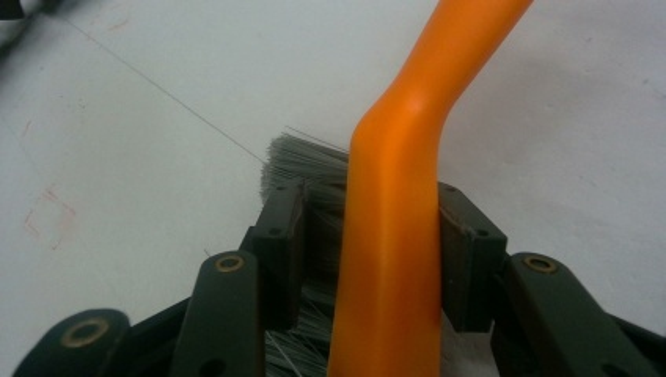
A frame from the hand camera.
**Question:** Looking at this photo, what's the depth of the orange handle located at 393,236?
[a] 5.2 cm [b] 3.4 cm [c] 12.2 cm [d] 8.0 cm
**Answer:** d

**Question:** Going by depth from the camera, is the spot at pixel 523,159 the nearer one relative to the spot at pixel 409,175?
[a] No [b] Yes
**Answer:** a

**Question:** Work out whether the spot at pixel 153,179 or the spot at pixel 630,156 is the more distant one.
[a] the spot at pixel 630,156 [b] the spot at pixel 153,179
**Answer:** b

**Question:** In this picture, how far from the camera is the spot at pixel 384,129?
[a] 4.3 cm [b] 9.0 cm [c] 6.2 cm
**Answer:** b

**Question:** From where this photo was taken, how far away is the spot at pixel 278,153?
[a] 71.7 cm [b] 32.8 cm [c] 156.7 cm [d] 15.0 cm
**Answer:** d

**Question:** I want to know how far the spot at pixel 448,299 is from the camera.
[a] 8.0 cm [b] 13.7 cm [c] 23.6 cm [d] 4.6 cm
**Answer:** a

